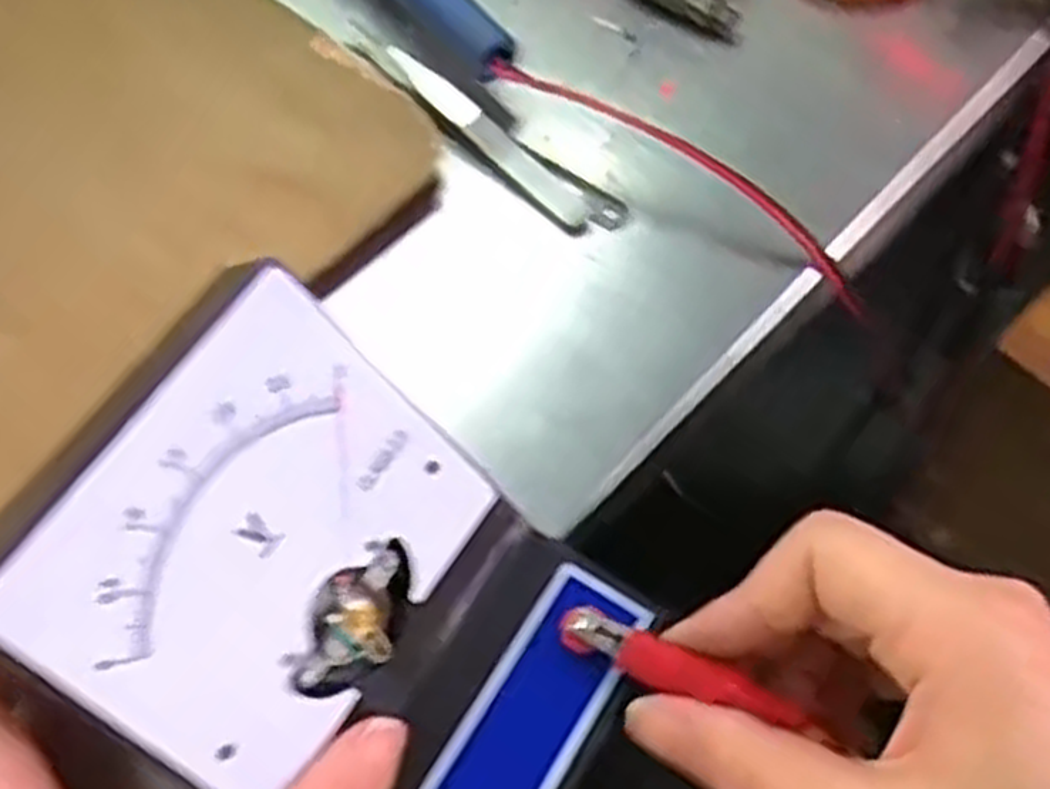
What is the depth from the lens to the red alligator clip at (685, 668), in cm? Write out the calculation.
Opposite edges: (561, 623), (809, 728)
Physical size across the view ≈ 6.3 cm
Size in pixels = √((809 − 561)² + (728 − 623)²) = 269 px
Focal length ≈ 1120 px
Depth = focal length × physical size / size in pixels = 1120 × 6.3 / 269 = 26.2 cm
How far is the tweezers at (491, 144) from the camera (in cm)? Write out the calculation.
Opposite edges: (348, 44), (611, 231)
Physical size across the view ≈ 10.7 cm
Size in pixels = √((611 − 348)² + (231 − 44)²) = 323 px
Depth = focal length × physical size / size in pixels = 1120 × 10.7 / 323 = 37.1 cm
